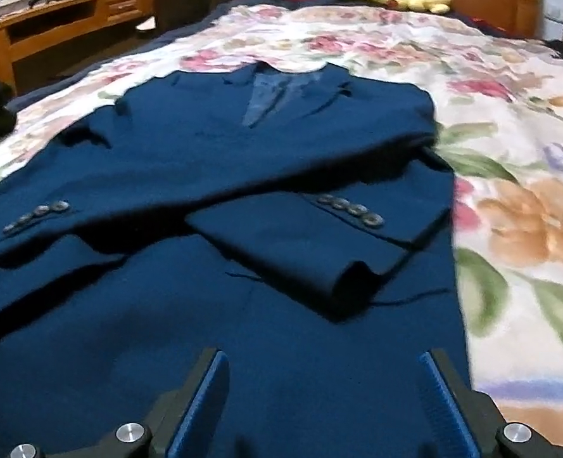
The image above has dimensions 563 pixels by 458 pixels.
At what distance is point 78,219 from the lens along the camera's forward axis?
0.700 feet

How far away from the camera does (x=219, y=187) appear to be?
240mm

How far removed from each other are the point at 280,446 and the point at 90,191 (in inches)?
7.95

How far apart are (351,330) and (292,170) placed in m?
0.124

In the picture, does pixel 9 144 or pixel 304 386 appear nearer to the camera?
pixel 304 386

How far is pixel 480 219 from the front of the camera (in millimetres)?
245

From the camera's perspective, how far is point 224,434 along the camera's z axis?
0.125 m

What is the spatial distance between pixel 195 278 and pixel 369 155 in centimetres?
16.0

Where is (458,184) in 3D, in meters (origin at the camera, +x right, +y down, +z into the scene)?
(0.134, -0.035, 0.285)

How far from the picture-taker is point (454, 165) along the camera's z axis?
316mm

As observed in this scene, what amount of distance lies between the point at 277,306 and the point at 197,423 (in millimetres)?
98

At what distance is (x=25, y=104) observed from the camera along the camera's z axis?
0.756 m

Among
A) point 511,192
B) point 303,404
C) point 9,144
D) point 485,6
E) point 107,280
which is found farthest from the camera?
point 485,6

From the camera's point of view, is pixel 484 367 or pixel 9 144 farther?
pixel 9 144

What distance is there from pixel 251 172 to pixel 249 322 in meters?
0.115

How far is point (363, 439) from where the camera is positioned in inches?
4.79

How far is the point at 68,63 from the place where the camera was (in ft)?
4.711

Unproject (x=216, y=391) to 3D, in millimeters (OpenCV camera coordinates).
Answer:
(-18, 41, 96)

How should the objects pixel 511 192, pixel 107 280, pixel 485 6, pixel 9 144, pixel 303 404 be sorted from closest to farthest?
pixel 303 404
pixel 107 280
pixel 511 192
pixel 9 144
pixel 485 6

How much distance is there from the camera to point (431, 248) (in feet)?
0.693

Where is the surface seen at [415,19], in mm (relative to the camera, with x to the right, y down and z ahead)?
(500, -826, 1360)

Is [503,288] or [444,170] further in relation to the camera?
[444,170]

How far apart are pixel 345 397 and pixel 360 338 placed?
0.031 metres
